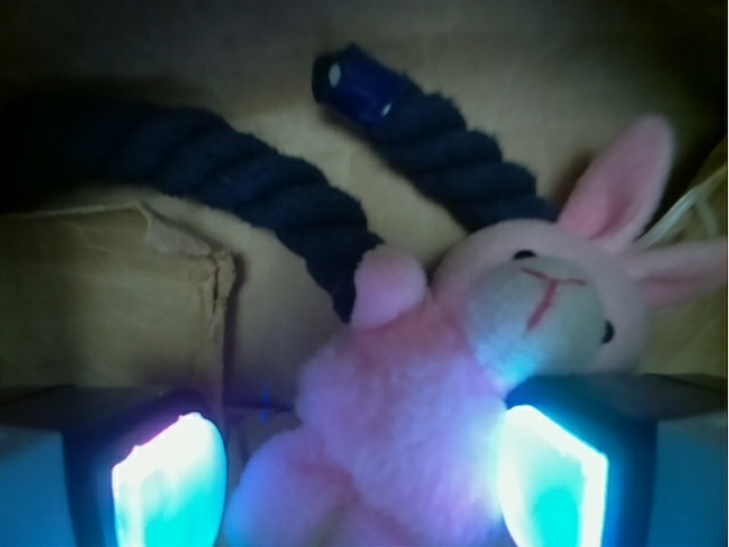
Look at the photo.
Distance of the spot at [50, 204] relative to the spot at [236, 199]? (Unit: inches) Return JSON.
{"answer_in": 1.5}
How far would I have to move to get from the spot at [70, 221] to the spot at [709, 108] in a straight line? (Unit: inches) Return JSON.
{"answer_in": 6.1}
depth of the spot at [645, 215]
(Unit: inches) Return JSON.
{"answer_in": 2.8}
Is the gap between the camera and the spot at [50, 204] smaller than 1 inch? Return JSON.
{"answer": false}
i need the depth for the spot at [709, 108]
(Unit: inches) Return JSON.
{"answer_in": 3.3}
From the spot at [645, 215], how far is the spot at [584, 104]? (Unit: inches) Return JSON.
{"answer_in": 1.2}
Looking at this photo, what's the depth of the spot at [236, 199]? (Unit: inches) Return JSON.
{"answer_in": 2.8}
